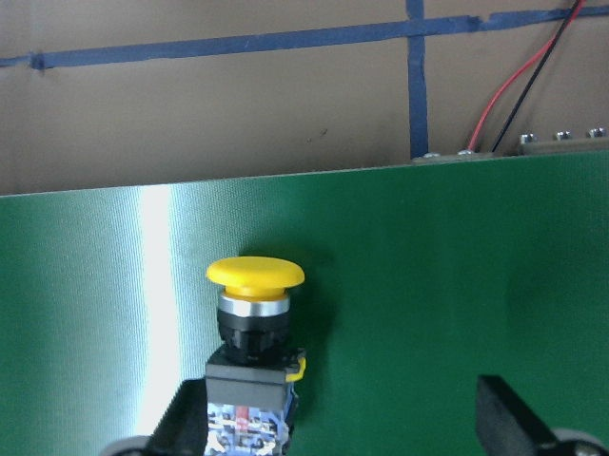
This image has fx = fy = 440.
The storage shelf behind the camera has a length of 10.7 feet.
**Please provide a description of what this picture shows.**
A black object with a rounded yellow top rests on a green surface between dark gripper fingers, with a tan area marked by blue strips and a pair of wires behind it.

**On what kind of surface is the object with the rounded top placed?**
A smooth, flat green surface.

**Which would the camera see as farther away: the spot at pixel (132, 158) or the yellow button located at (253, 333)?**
the spot at pixel (132, 158)

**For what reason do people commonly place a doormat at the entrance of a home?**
A doormat allows people to wipe dirt and moisture from their shoes before entering.

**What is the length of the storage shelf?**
10.7 feet.

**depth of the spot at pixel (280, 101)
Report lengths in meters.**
around 0.267 m

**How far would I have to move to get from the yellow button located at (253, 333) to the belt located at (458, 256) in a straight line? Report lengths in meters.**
around 0.092 m

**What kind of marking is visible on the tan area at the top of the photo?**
It is marked with straight blue strips that cross one another.

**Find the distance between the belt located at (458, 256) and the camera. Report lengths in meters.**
around 0.190 m

